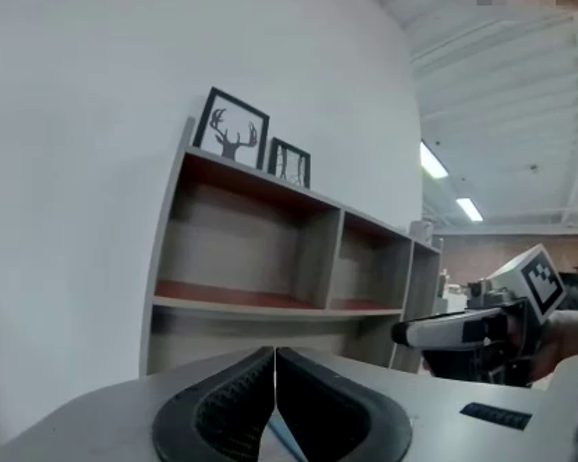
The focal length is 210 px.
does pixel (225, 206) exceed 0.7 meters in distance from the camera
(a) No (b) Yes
a
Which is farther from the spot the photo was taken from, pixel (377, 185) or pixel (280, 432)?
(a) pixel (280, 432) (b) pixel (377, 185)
b
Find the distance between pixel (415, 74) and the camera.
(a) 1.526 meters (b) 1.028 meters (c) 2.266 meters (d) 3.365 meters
a
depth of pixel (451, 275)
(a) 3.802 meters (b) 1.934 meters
a
